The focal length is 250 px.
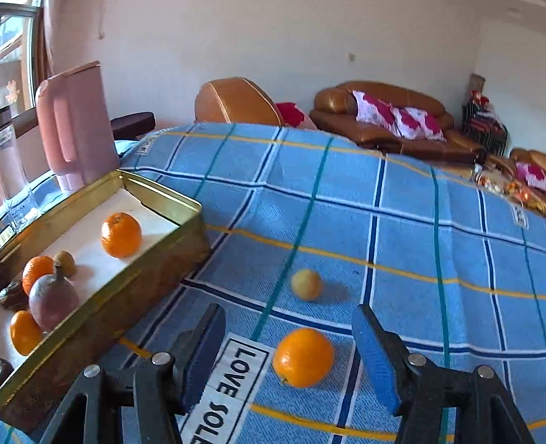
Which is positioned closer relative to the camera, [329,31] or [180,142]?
[180,142]

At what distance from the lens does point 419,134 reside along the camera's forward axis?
212.3 centimetres

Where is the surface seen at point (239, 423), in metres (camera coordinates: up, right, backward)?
(-0.124, -0.023, -0.119)

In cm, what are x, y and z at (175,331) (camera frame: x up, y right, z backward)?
(-8.3, -7.8, -17.3)

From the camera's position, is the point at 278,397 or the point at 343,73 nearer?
the point at 278,397

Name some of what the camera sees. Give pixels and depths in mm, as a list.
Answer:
- gold tray [92, 322]: 135 mm
- small yellow fruit [306, 284]: 196 mm
- blue checked cloth [407, 224]: 264 mm
- orange [304, 357]: 132 mm

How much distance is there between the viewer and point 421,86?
8.539 ft

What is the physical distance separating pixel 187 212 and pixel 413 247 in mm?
244

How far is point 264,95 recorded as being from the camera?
4.063 feet

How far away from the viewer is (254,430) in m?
0.115

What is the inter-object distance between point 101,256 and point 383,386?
0.281m

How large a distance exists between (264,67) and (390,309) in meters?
2.529

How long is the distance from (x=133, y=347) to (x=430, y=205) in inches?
13.56

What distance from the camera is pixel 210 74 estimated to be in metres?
2.039

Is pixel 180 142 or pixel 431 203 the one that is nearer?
pixel 431 203

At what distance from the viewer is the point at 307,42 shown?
2068 mm

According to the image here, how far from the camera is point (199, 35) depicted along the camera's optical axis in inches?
70.01

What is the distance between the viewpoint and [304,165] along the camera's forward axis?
12.76 inches
